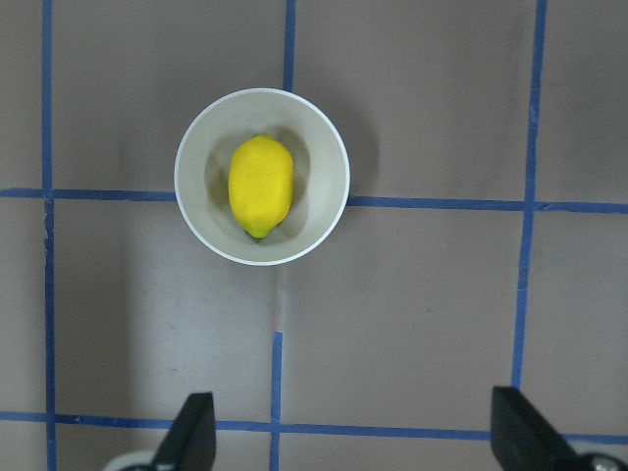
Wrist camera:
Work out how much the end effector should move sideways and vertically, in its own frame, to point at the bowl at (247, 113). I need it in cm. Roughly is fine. 8 cm left, then 14 cm up.
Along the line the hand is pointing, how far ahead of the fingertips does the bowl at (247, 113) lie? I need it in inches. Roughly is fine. About 11 in.
